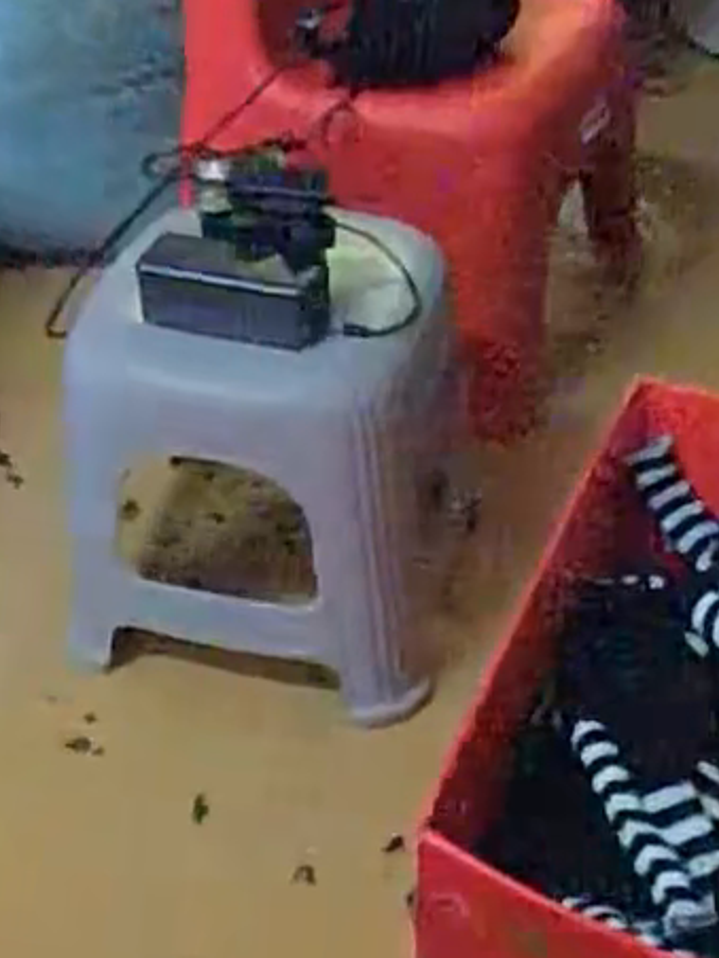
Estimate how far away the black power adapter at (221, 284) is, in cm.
98.3
